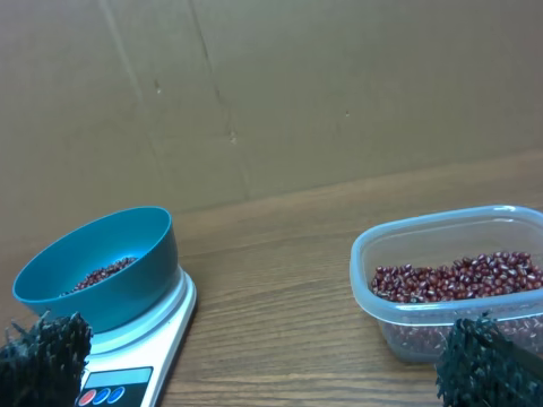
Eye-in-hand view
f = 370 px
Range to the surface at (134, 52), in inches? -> 23.1
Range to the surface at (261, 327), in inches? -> 14.5
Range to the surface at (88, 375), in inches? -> 13.3
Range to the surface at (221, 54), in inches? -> 22.4
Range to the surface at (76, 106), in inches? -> 25.2
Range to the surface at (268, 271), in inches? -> 17.7
